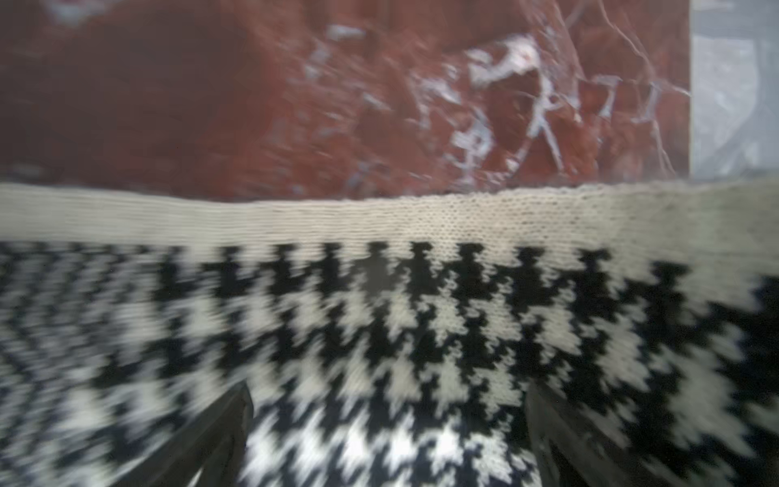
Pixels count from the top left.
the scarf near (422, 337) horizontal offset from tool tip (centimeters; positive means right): +1.5
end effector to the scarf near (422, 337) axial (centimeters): 2.8
